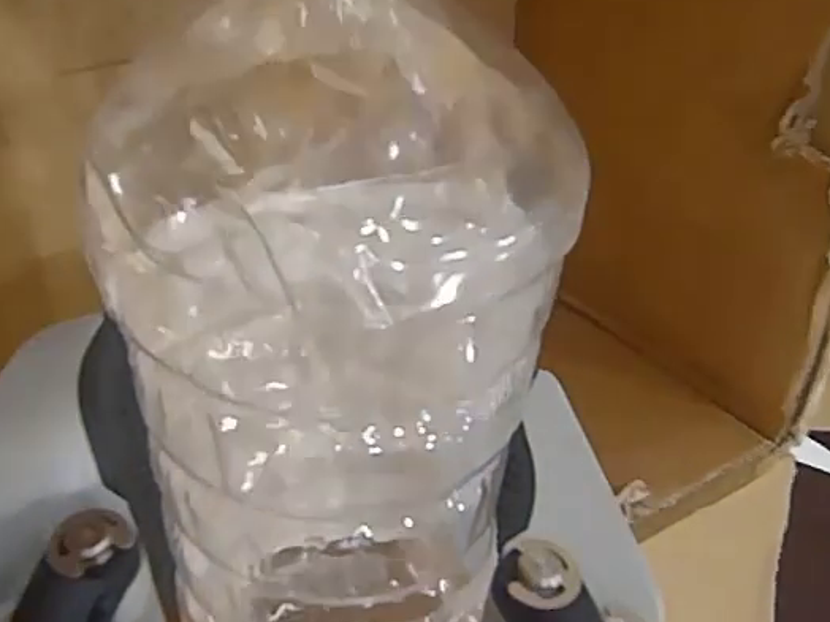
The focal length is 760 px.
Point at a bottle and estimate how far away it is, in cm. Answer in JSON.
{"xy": [336, 198], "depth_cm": 8.2}
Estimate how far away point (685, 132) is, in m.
0.236
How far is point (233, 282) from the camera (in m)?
0.086
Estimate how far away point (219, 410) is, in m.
0.097
